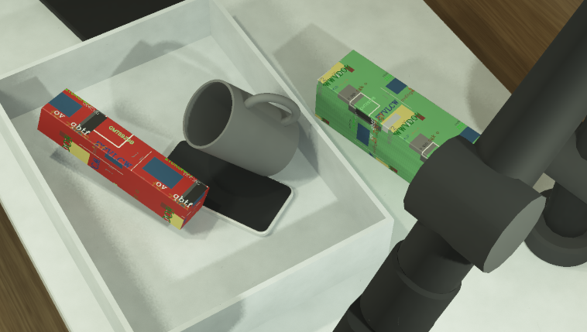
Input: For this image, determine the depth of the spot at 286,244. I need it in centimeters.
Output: 117.6
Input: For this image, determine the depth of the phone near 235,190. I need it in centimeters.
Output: 120.8
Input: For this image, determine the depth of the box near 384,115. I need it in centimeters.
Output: 120.4
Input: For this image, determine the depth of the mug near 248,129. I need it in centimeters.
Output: 113.6
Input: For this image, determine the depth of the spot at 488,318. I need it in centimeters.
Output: 112.9
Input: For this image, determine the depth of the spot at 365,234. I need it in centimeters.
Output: 110.1
